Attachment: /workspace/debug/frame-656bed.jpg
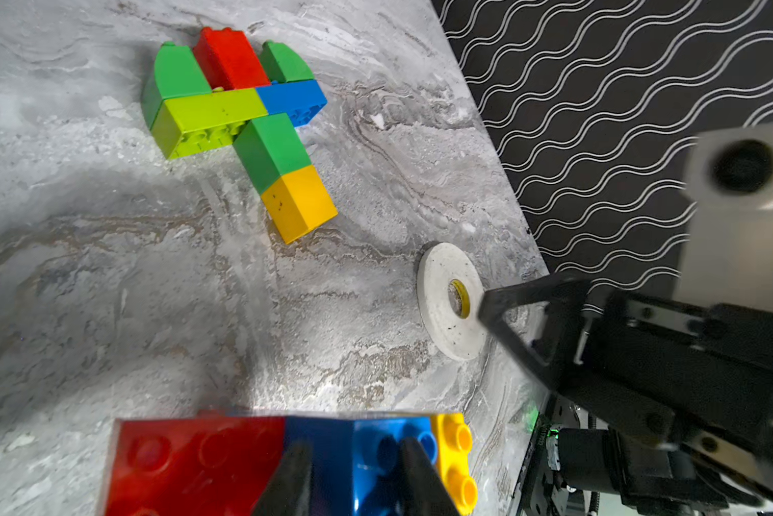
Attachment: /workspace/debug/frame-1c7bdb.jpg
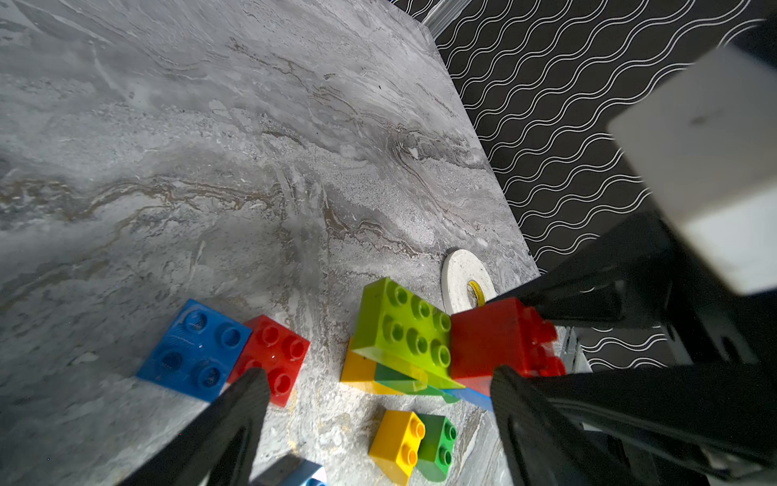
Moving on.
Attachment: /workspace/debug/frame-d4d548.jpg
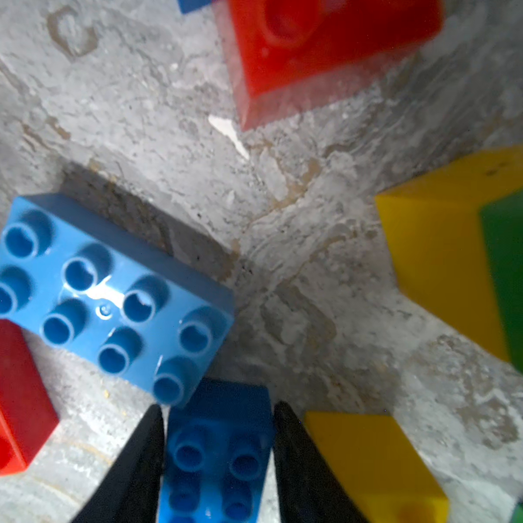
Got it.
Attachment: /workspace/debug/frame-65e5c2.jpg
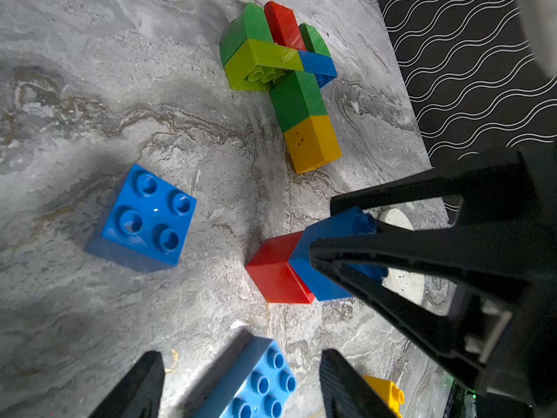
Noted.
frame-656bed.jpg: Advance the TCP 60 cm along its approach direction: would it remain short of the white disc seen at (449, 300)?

No.

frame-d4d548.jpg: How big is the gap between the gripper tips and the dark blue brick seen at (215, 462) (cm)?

Roughly 1.1 cm.

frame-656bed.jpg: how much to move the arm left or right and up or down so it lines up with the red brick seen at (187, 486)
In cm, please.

Left: 4.7 cm; down: 0.7 cm.

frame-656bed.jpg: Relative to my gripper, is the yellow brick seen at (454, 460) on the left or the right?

Right.

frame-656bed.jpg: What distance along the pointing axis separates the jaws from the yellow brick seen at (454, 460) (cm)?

Roughly 1.8 cm.

